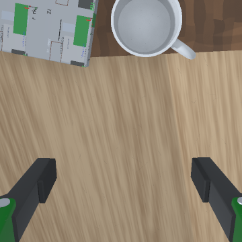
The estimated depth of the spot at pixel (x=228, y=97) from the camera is 41.5 centimeters.
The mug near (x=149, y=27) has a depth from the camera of 38.8 centimeters.
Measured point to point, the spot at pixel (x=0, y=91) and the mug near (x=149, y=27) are 24.4 centimeters apart.
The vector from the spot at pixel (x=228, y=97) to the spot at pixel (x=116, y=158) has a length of 19.9 centimeters.
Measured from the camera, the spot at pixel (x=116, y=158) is 45.1 centimeters away.
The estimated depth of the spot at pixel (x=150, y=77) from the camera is 41.3 centimeters.
